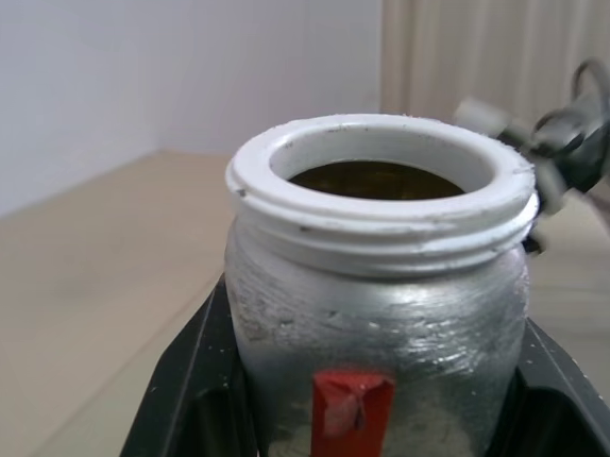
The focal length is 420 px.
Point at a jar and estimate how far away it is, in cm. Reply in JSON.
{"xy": [406, 288], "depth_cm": 5.2}
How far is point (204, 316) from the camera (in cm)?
7.1
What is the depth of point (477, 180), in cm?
6.4
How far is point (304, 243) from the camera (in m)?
0.052
